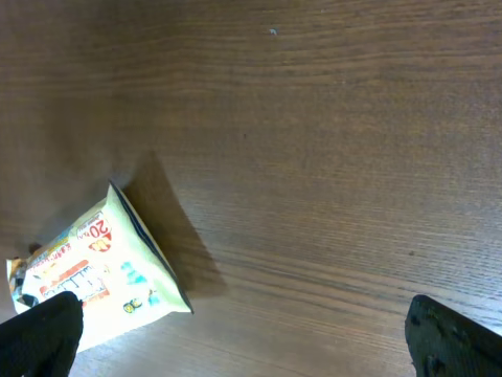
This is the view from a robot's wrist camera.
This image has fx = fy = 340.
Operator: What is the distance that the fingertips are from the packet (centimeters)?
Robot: 24.9 centimeters
